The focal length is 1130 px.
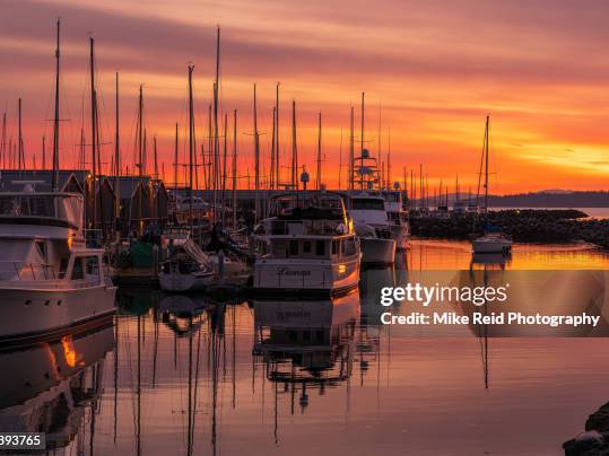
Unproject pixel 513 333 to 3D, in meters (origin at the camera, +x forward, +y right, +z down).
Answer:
(35.25, 6.54, 3.31)

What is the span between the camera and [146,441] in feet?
61.5

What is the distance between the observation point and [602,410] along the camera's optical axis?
20950 millimetres

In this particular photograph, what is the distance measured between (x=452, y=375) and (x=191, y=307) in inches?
693

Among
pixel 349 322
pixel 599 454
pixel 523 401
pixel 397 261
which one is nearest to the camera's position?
pixel 599 454

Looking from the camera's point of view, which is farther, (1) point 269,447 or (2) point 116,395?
(2) point 116,395

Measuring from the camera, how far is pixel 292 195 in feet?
179

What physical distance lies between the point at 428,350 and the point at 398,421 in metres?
10.5

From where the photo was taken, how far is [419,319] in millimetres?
39248

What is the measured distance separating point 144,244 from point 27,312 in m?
23.4

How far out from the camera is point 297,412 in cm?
2131

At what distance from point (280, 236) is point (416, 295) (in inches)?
332

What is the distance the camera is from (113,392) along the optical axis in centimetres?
2385

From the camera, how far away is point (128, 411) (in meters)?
21.5

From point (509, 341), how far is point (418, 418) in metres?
12.8

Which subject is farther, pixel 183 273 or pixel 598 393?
pixel 183 273

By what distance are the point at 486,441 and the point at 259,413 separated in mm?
4584

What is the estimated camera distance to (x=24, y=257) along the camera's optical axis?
100 ft

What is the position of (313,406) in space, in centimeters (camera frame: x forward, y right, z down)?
(2195, 18, 349)

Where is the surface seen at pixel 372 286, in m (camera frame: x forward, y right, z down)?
(54.12, 3.26, 2.80)

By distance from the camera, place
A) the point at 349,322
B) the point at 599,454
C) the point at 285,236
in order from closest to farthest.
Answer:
1. the point at 599,454
2. the point at 349,322
3. the point at 285,236

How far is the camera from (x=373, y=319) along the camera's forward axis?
38.4 metres

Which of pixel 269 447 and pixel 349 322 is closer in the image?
pixel 269 447
